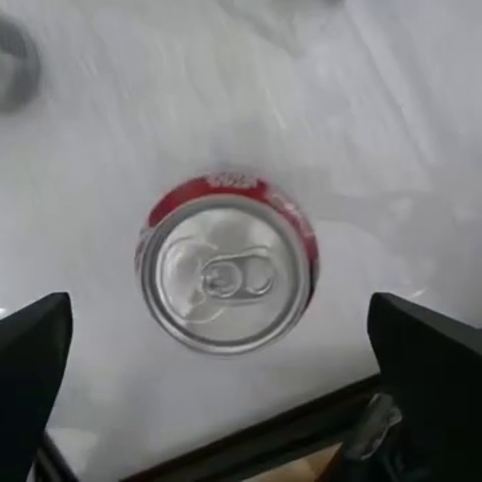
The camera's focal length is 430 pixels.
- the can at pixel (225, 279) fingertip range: 1.2 inches
